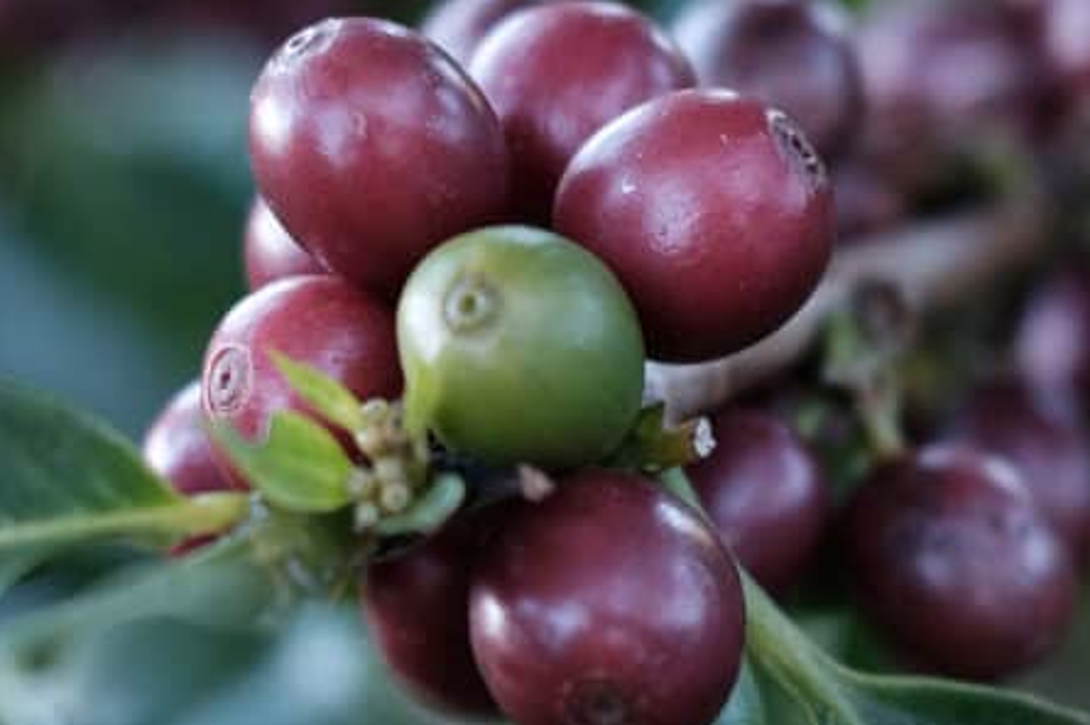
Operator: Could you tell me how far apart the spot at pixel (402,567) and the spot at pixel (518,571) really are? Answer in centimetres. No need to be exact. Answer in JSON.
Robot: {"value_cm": 1}
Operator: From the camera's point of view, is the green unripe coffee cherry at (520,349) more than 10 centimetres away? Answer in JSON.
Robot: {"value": true}
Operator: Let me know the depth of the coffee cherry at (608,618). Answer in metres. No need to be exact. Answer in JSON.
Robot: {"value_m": 0.19}
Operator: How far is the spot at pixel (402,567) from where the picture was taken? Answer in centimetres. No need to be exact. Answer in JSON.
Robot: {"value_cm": 21}
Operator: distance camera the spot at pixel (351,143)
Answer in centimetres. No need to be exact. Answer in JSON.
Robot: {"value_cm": 20}
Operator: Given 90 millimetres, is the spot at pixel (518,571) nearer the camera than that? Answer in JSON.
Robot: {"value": false}
